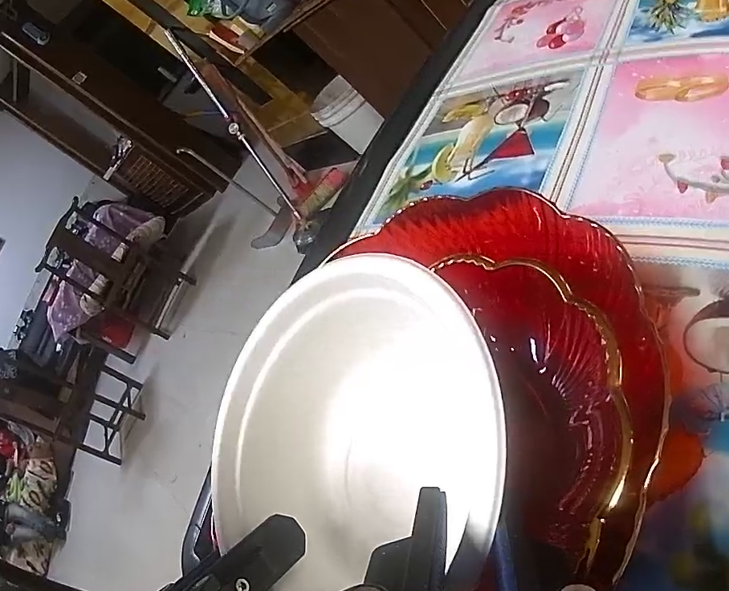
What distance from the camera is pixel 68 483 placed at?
3455mm

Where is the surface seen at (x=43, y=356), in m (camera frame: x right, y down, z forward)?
(-2.579, 0.350, 3.313)

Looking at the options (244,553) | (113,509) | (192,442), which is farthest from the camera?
(113,509)

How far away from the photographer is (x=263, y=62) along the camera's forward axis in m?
1.95

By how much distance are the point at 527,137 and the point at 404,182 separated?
94 mm

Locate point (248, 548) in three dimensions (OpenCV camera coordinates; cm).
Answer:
(-4.2, 8.1, 14.5)

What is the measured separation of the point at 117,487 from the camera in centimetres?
257.1

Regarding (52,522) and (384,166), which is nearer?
(384,166)

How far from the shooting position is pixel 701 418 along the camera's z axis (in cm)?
13.1

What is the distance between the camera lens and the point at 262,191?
3031 millimetres

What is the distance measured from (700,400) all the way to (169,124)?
3999 mm

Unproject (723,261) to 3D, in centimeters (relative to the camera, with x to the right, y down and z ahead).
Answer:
(13.4, -1.8, 15.2)

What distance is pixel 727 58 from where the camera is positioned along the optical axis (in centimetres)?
19.6

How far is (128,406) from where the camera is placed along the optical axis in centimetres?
269.3

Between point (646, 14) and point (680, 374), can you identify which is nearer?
point (680, 374)

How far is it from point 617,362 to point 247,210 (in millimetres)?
3044

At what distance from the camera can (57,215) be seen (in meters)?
4.04

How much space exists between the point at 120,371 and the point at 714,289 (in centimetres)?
361.2

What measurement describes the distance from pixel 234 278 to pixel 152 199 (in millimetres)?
1959

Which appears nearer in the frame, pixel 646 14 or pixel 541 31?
pixel 646 14

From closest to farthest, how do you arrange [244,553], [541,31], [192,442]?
1. [244,553]
2. [541,31]
3. [192,442]

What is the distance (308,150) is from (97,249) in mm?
1381

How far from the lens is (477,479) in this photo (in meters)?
0.10
